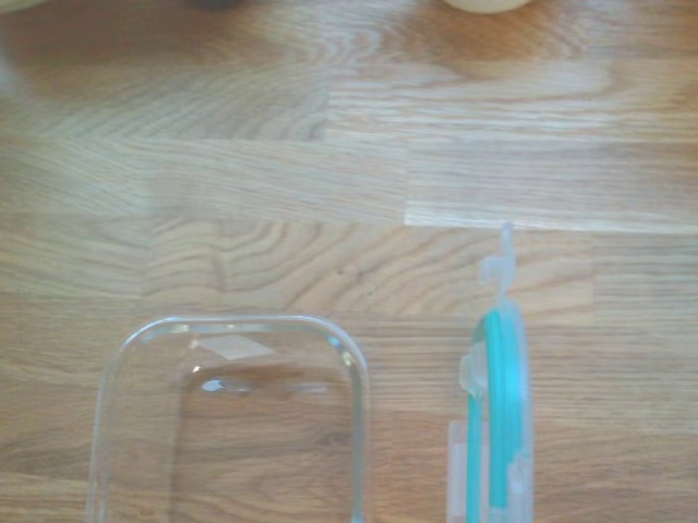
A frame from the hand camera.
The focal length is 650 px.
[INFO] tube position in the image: Not in this picture
